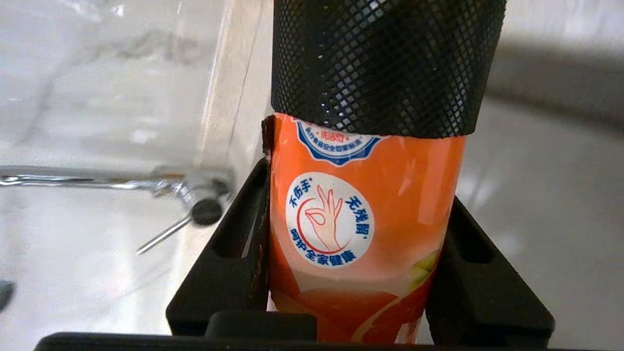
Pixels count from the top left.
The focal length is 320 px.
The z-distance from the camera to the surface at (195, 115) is 19 in.
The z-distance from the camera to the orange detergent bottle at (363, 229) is 3 in.
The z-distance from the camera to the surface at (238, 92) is 19 in.
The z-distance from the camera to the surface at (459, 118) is 3 in.
